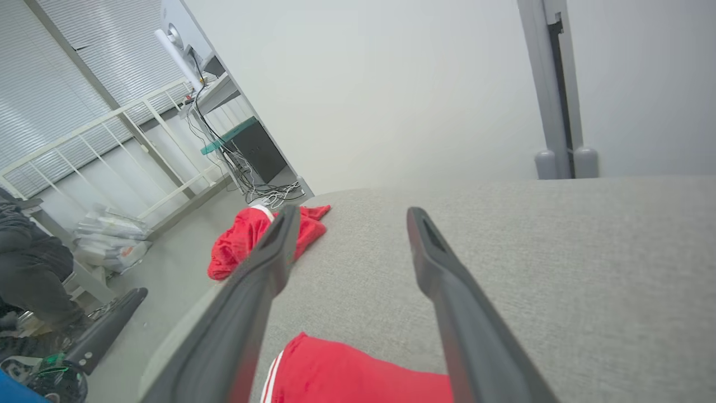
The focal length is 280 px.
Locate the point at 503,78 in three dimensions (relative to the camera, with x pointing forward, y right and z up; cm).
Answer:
(55.0, 29.7, 24.3)

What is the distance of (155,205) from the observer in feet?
8.449

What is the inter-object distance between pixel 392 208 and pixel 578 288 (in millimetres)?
272

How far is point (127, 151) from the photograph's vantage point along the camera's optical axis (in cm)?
245.0

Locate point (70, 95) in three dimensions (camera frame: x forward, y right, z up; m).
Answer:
(2.183, -2.395, 0.860)

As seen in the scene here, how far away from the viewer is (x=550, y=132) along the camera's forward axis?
0.562m

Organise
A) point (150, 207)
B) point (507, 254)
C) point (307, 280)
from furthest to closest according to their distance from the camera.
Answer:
point (150, 207)
point (307, 280)
point (507, 254)

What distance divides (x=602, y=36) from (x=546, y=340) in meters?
0.503

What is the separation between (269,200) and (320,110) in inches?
48.10

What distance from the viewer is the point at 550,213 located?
0.296 meters

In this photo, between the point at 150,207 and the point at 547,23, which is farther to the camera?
the point at 150,207

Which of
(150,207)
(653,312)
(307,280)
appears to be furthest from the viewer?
(150,207)

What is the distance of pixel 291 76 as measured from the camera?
35.08 inches

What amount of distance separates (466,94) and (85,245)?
253.9 centimetres

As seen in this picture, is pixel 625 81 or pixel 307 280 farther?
pixel 625 81

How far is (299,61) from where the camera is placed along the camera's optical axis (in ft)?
2.731

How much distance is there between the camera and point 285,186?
6.844 feet

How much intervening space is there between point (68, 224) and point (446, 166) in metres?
3.026

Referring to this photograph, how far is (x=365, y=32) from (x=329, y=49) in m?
0.131

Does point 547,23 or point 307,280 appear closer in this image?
point 307,280

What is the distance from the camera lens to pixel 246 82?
104.5 cm

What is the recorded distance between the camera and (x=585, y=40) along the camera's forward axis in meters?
0.438

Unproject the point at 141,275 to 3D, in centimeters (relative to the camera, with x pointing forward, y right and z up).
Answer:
(187.9, -150.3, -53.5)
